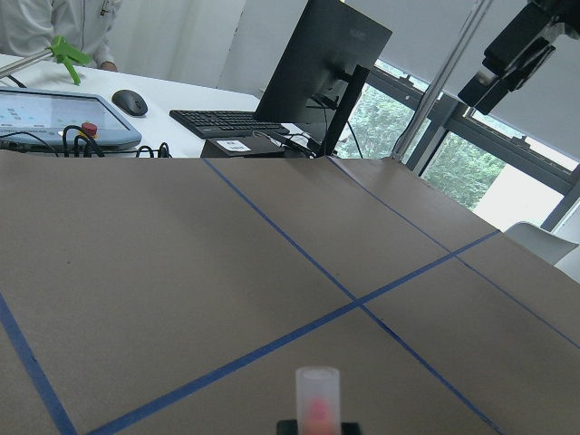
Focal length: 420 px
- point x=72, y=232 camera depth: 481 millimetres
- less depth (point x=246, y=304 vs point x=233, y=178): point x=246, y=304
- point x=454, y=209 depth: 1194 millimetres
- point x=402, y=279 camera range: 714 millimetres
- nearer the camera, point x=402, y=266 or point x=571, y=420: point x=571, y=420
